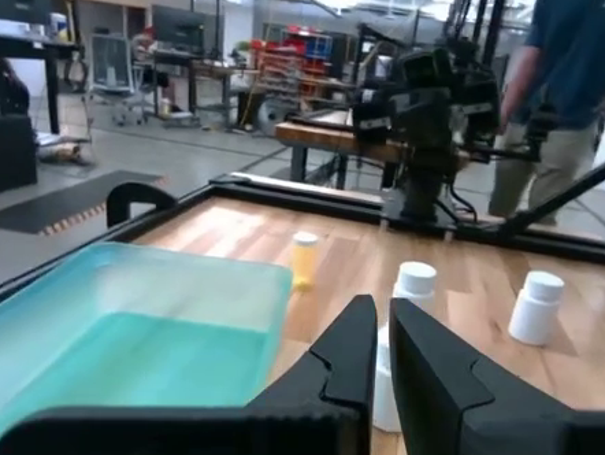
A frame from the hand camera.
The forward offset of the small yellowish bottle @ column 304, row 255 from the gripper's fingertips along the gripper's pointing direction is 410 mm.
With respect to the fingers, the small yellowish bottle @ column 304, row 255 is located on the left.
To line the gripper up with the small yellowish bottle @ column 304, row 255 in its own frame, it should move 62 mm to the left and 143 mm down.
